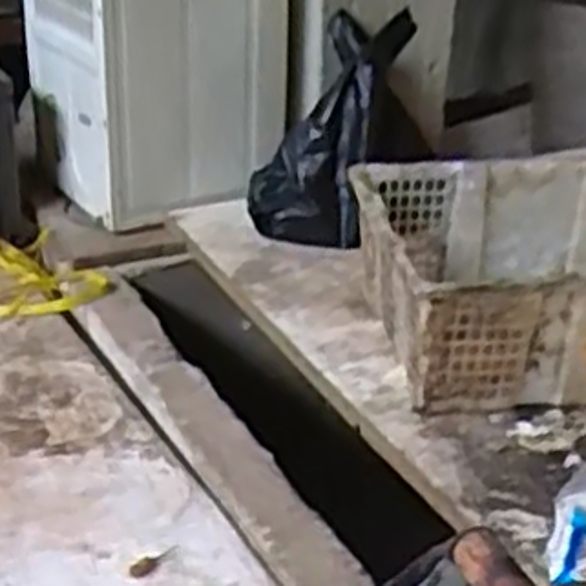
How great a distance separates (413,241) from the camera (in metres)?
1.51

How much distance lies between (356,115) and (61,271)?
46.6 cm

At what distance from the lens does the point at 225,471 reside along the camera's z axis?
1.23 meters

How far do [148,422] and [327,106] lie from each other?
21.76 inches

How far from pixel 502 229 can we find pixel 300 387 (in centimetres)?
36.2

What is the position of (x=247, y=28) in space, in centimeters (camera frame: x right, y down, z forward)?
(-7.0, -39.2, 176.9)

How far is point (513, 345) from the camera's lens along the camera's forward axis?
122.8cm

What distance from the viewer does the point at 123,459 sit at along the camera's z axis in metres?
1.21

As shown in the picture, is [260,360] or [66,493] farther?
[260,360]

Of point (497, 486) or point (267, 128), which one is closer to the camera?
point (497, 486)

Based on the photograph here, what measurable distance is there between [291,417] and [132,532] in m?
0.62

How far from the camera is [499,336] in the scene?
122.0cm

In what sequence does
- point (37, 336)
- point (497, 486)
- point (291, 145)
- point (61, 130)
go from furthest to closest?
point (61, 130), point (291, 145), point (37, 336), point (497, 486)

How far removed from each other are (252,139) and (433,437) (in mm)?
775

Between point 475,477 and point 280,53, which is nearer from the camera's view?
point 475,477

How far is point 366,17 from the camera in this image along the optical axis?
1.86 metres

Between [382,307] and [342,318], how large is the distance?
57mm

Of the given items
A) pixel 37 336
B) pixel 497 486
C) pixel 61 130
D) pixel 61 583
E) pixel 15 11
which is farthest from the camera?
pixel 15 11

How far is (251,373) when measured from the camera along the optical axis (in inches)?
67.28

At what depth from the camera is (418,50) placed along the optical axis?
5.779ft

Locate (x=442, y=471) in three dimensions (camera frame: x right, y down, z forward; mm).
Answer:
(152, 182, 1169)

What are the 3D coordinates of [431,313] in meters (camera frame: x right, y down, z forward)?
(0.140, 0.021, 1.185)

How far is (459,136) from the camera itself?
224.5 cm
